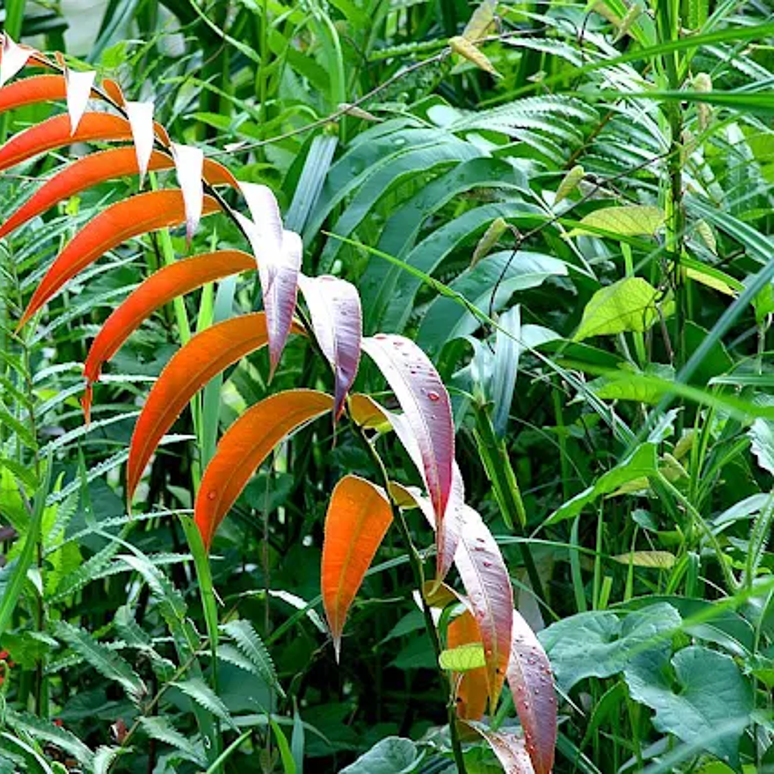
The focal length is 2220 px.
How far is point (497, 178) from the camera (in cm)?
168.0
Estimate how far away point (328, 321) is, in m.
1.082
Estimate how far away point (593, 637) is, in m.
1.308
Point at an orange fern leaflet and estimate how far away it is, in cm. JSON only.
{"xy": [91, 178], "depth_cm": 120.7}
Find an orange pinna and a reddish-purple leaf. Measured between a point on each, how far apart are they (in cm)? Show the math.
Orange pinna: pixel (350, 544), depth ≈ 120.0 cm
Reddish-purple leaf: pixel (479, 582), depth ≈ 113.5 cm
Offset in the image plane ≈ 6.3 cm
Depth offset = 120.0 - 113.5 = 6.5 cm
Straight-line distance = √(offset in the image plane² + depth offset²) = √(6.3² + 6.5²) = 9.1 cm
